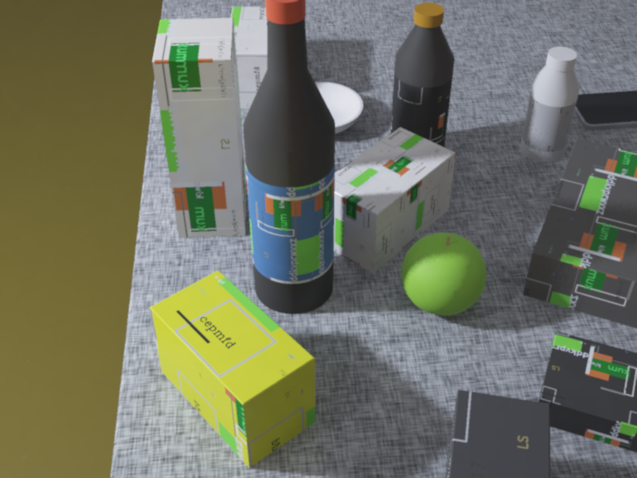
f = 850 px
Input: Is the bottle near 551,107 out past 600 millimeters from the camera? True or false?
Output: True.
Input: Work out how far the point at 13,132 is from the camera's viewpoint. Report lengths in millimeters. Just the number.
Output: 2297
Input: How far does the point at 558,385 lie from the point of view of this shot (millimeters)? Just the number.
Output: 692
